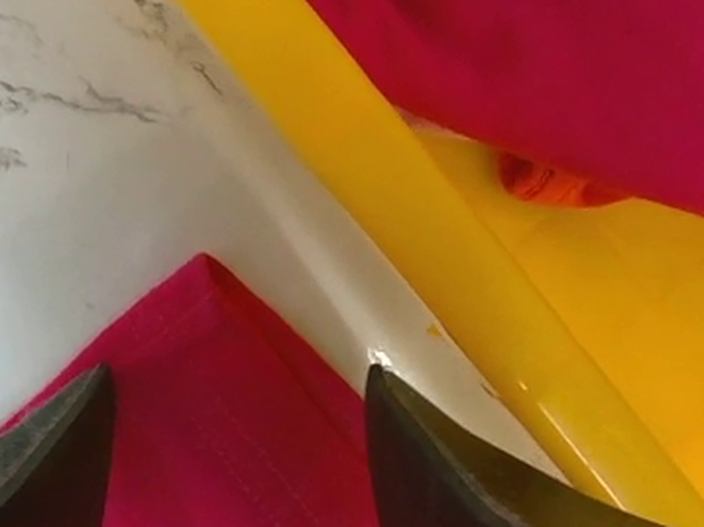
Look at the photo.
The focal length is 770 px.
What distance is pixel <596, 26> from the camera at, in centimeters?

I'd say 11.7 centimeters.

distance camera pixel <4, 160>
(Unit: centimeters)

Maybe 14.7 centimeters.

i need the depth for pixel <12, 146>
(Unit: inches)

It's 5.8 inches away.

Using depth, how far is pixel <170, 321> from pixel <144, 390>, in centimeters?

About 1.5 centimeters.

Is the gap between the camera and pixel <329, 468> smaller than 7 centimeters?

No.

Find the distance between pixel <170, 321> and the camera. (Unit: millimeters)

Close to 152 millimeters.

